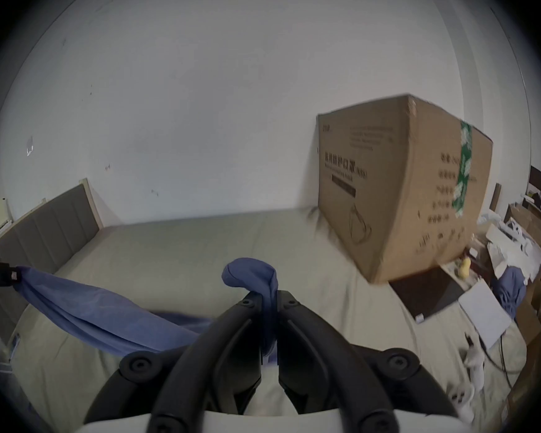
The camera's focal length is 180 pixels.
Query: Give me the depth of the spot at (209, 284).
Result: 481 millimetres
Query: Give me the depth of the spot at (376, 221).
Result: 422 millimetres
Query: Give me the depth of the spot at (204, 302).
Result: 420 millimetres
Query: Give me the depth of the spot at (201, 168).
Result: 851 millimetres
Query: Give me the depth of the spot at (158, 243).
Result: 693 millimetres
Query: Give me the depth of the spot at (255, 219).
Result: 860 millimetres
